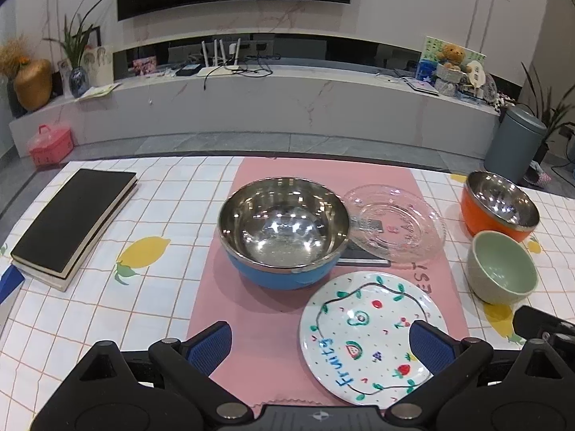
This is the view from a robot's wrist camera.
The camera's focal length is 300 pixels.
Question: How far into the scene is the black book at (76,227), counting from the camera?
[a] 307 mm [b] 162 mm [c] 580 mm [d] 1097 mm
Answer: a

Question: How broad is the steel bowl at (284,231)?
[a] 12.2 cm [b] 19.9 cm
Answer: a

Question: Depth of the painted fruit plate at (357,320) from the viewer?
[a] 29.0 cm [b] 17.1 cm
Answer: a

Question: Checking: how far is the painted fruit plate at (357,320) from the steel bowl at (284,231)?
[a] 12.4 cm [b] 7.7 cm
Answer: a

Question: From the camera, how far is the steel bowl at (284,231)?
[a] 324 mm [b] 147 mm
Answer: a

